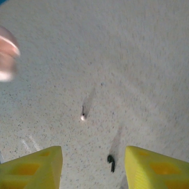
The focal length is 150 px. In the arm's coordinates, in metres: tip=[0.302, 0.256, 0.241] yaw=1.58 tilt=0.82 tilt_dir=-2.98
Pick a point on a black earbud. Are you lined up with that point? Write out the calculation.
Black earbud: pixel (111, 160)
Where the gripper would land if lowered vertically: (111, 152)
Gap right in the image ~ -0.002 m
Gap up in the image ~ -0.016 m
Image right, in the arm's axes = (cos(yaw), sin(yaw)) = (cos(1.58), sin(1.58)) = (-0.009, 1.000)
Image up, in the arm's axes = (-sin(yaw), cos(yaw)) = (-1.000, -0.009)
Move = gap right * image right + gap up * image up = -0.002 * (-0.009, 1.000) + (-0.016) * (-1.000, -0.009) = (0.016, -0.002) m
Goal = tip + move = (0.302, 0.256) + (0.016, -0.002) = (0.318, 0.254) m
Length of the move = sqrt(0.016**2 + (-0.002)**2) = 0.016 m
Lined up (within 0.02 m)? 0.016 < 0.02, so yes
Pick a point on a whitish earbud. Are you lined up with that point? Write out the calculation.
Whitish earbud: pixel (83, 116)
Where the gripper would land if lowered vertically: (111, 152)
Gap right in the image ~ -0.058 m
Gap up in the image ~ 0.075 m
Image right, in the arm's axes = (cos(yaw), sin(yaw)) = (cos(1.58), sin(1.58)) = (-0.009, 1.000)
Image up, in the arm's axes = (-sin(yaw), cos(yaw)) = (-1.000, -0.009)
Move = gap right * image right + gap up * image up = -0.058 * (-0.009, 1.000) + 0.075 * (-1.000, -0.009) = (-0.074, -0.059) m
Goal = tip + move = (0.302, 0.256) + (-0.074, -0.059) = (0.228, 0.197) m
Length of the move = sqrt((-0.074)**2 + (-0.059)**2) = 0.095 m
Lined up (within 0.02 m)? 0.095 >= 0.02, so no
